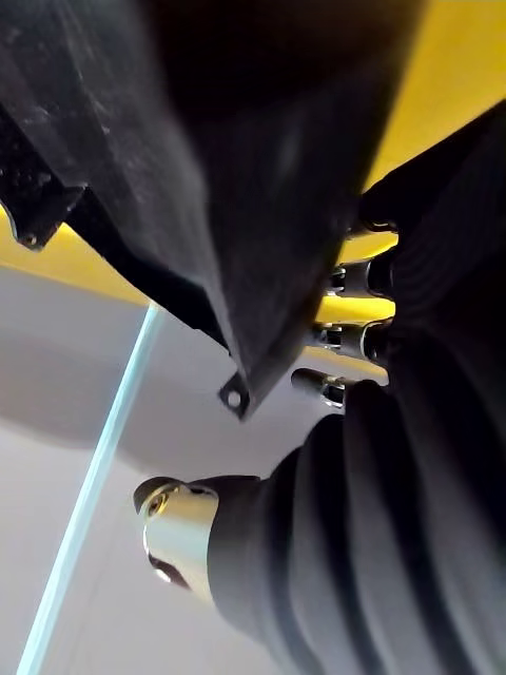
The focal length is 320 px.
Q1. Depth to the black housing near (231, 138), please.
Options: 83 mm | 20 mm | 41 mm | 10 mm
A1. 83 mm

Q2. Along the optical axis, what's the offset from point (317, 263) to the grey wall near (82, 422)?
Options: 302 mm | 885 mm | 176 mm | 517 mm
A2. 517 mm

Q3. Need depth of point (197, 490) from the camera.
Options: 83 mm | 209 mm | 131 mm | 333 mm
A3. 131 mm

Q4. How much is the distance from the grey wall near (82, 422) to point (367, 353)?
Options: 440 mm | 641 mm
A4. 641 mm

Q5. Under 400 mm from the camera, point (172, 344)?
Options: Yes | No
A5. No

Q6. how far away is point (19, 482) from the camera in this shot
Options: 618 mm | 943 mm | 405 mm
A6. 618 mm

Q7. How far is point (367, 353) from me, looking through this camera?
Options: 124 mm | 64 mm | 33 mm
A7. 124 mm

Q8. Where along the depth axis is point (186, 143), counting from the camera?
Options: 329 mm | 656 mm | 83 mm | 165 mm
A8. 83 mm

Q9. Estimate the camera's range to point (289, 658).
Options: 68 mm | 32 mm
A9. 68 mm

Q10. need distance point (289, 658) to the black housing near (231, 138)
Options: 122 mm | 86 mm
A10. 122 mm

